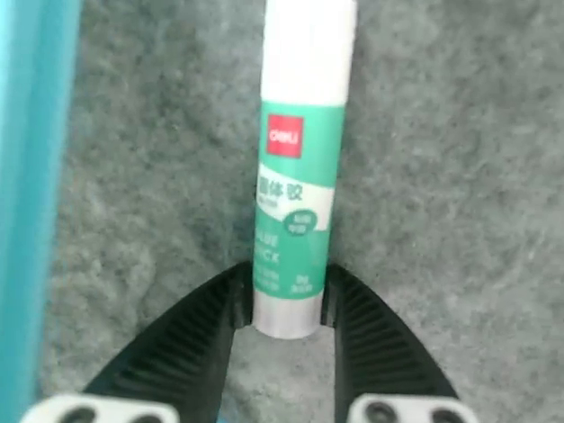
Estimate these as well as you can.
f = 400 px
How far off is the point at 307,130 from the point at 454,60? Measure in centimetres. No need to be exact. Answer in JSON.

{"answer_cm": 4}

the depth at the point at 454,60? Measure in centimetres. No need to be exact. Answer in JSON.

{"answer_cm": 10}

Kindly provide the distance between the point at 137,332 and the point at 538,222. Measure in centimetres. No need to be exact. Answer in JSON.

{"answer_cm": 13}

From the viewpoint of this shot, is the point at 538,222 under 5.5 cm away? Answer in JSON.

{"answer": false}

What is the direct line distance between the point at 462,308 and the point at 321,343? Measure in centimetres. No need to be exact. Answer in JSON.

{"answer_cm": 4}

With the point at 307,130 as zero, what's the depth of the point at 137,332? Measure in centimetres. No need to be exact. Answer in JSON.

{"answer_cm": 3}

